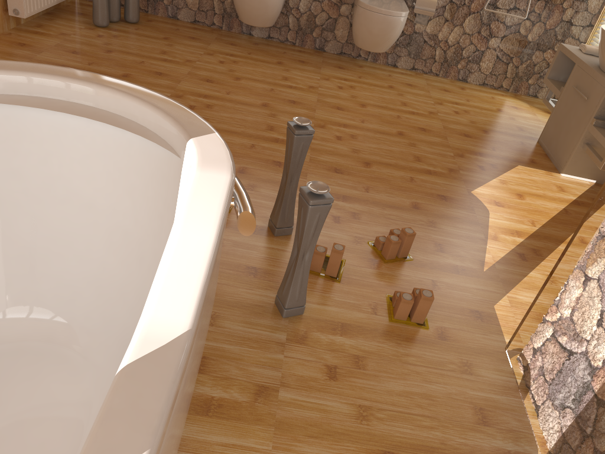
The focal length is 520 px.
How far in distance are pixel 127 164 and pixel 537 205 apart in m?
2.19

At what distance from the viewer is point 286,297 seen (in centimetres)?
167

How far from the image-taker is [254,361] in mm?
1541

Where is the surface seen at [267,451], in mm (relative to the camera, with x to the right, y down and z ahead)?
(-88, 564, 1318)

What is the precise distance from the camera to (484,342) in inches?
70.8

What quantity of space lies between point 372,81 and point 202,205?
3171 millimetres

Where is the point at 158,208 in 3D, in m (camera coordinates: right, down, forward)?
(-0.35, -0.05, 1.27)

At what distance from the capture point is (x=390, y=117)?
3.35 metres

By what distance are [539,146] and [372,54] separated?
4.99 feet

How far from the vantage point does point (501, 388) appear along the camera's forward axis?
5.38 ft

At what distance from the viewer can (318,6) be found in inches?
159

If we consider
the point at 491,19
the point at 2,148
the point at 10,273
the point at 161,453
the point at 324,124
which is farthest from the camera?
the point at 491,19

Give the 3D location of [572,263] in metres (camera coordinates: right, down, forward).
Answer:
(0.77, 0.11, 1.50)

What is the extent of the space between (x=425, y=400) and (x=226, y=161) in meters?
0.96

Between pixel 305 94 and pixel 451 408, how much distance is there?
236 centimetres

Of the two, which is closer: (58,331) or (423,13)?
(58,331)

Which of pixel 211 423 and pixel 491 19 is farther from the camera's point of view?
pixel 491 19

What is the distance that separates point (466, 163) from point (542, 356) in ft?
5.36

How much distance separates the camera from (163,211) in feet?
4.11

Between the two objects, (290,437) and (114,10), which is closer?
(290,437)

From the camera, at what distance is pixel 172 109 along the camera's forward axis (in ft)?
3.98

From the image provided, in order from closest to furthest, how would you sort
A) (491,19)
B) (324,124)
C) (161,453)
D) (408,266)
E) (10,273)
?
(161,453) → (10,273) → (408,266) → (324,124) → (491,19)

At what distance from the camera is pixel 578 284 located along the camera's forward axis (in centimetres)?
145
